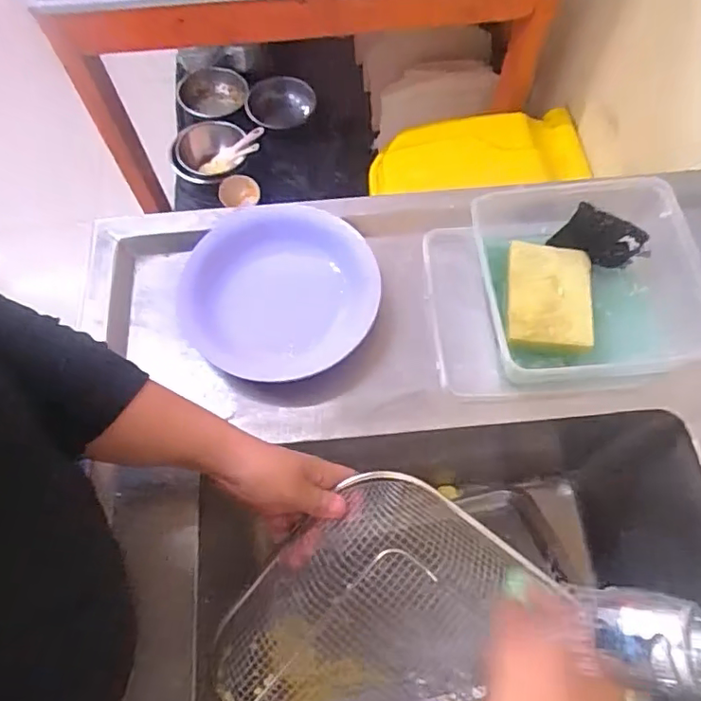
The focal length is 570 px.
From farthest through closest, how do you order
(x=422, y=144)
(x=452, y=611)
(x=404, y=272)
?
1. (x=422, y=144)
2. (x=404, y=272)
3. (x=452, y=611)

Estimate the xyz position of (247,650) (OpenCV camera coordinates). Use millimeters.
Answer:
(-82, 238, 458)

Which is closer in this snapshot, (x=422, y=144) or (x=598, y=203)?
(x=598, y=203)

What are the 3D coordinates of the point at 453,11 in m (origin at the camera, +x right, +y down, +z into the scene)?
(0.162, -0.532, 0.880)

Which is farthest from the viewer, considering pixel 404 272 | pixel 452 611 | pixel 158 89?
pixel 158 89

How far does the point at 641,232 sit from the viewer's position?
0.551 metres

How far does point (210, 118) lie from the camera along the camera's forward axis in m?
1.488

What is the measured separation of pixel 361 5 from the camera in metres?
0.843

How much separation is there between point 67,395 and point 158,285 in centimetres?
20.8

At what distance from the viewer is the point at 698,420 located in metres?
0.529

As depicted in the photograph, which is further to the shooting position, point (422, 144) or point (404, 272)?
point (422, 144)

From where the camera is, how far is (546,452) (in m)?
0.651

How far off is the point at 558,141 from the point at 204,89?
102.6 cm

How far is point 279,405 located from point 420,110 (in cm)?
98.7

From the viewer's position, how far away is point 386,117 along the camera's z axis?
4.490 ft

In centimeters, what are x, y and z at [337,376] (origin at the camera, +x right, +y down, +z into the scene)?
(-1.2, 2.5, 55.1)

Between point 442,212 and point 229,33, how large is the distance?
1.650 feet

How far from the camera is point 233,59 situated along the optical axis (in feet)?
5.047

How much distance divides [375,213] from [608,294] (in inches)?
10.02

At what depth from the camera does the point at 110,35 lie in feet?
2.701

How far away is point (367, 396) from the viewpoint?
539mm

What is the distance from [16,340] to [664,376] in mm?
543

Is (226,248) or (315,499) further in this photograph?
(226,248)
